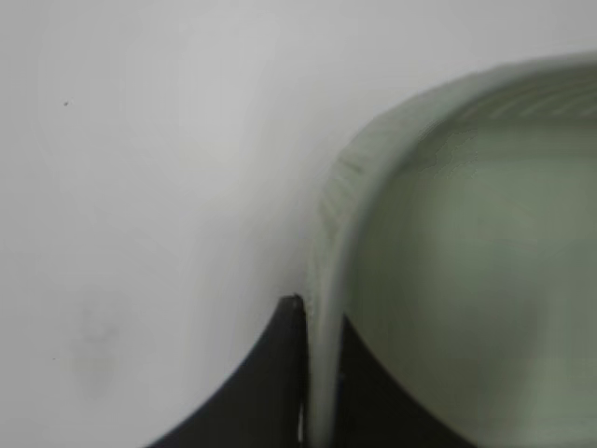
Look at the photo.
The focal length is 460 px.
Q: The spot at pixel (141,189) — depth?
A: 0.261 m
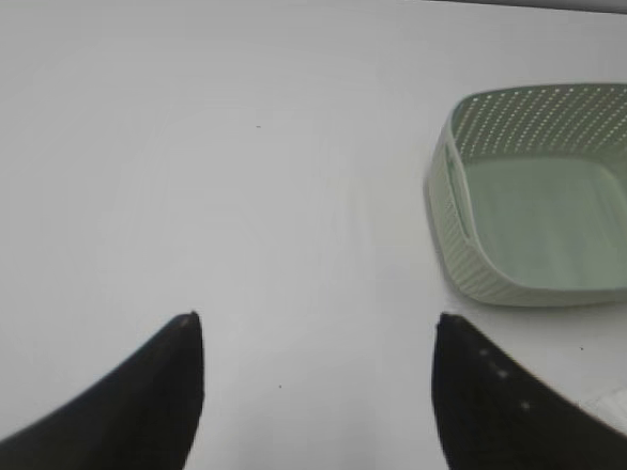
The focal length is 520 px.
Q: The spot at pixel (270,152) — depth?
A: 0.473 m
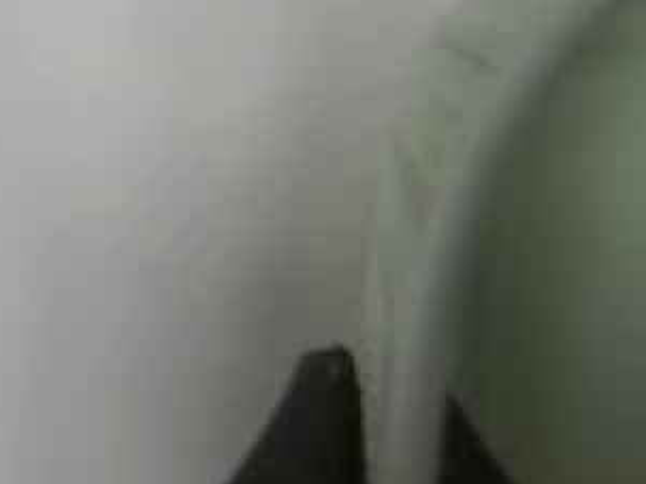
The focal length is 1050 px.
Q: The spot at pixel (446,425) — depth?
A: 0.100 m
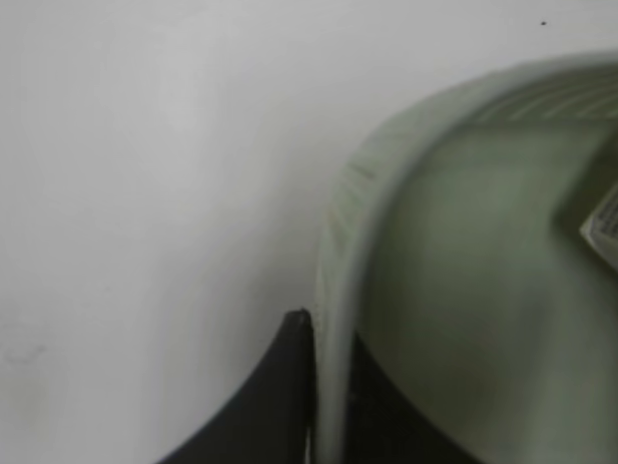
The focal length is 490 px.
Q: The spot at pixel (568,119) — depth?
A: 0.199 m
